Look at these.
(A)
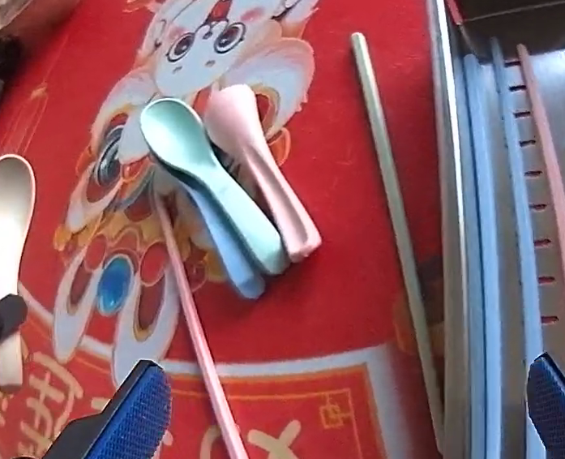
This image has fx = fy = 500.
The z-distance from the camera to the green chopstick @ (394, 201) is 219 mm.
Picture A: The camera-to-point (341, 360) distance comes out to 211 mm.
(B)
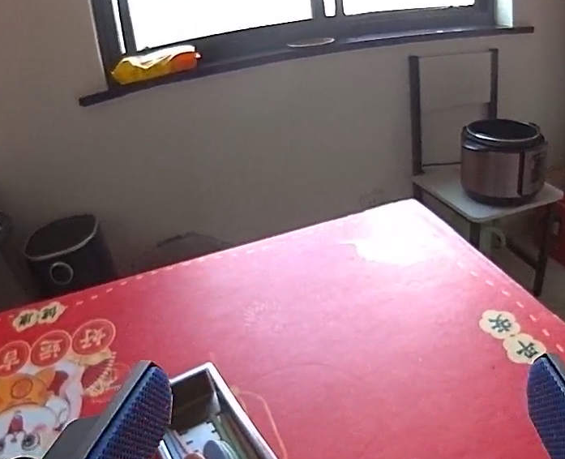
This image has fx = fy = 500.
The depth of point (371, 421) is 494 mm.
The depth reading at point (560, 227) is 1773 mm.
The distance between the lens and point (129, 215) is 1510 mm.
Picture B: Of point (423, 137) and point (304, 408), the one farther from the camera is point (423, 137).
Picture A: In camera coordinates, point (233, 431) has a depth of 222 mm.
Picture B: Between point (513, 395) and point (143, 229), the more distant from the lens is point (143, 229).
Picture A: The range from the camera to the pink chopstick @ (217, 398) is 231 mm.
